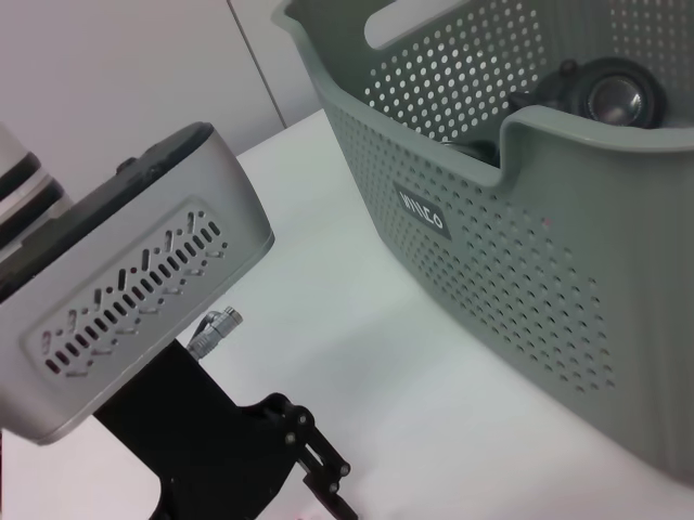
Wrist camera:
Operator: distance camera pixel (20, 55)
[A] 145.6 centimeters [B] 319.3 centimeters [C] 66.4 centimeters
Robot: [C] 66.4 centimeters
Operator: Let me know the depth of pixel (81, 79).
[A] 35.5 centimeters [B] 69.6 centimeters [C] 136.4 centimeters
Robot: [B] 69.6 centimeters
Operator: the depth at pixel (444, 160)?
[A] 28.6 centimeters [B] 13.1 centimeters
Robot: [A] 28.6 centimeters
